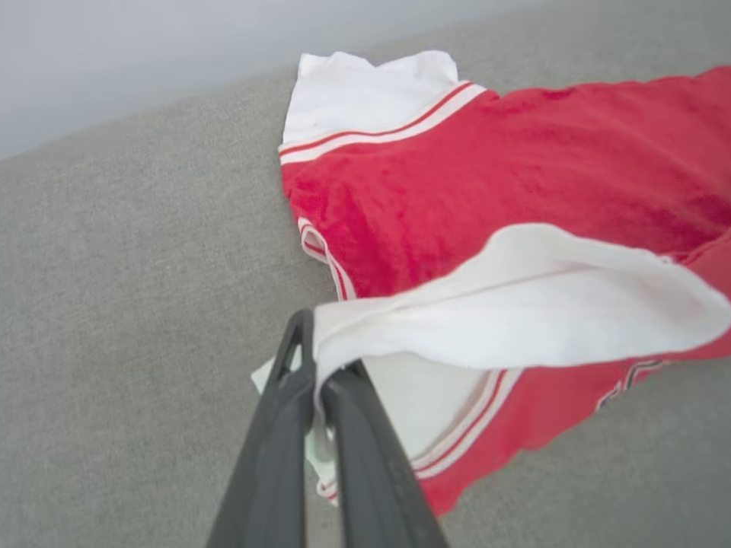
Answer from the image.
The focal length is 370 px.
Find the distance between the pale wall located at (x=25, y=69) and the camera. 0.306 meters.
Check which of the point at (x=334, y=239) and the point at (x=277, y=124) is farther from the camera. The point at (x=277, y=124).
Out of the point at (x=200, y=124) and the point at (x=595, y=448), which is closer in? The point at (x=595, y=448).
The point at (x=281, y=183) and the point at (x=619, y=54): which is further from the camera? The point at (x=619, y=54).
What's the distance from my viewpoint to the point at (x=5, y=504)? 0.195 meters.
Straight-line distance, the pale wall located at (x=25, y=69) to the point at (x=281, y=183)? 0.299 meters.
